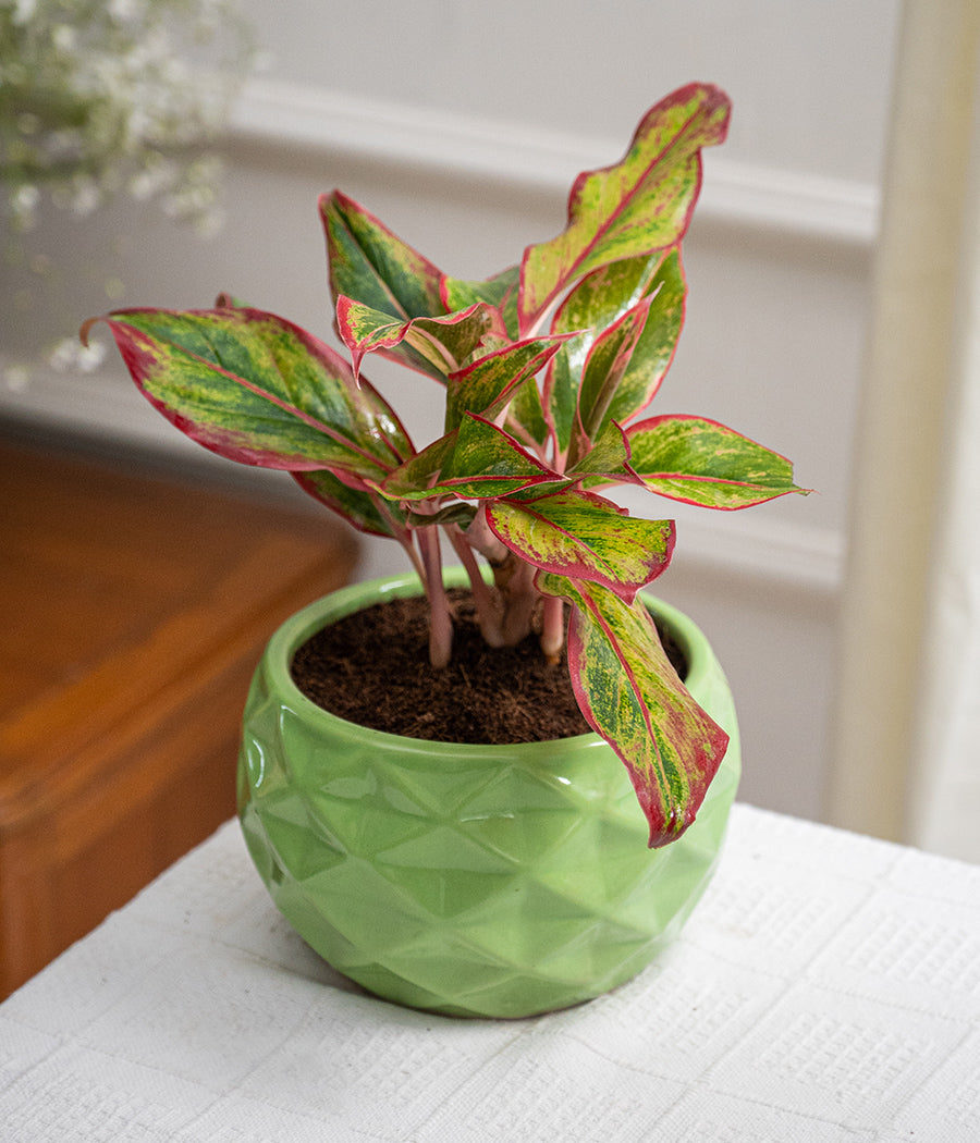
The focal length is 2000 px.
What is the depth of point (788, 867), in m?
0.735
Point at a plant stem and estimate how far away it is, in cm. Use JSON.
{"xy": [436, 600], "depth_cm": 63.9}
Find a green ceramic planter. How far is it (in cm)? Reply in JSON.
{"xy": [465, 845], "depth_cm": 59.3}
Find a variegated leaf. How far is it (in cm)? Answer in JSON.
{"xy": [258, 391], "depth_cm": 62.0}
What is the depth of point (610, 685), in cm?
55.9
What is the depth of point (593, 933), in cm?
61.2
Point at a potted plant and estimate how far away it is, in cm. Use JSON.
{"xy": [528, 565], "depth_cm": 63.2}
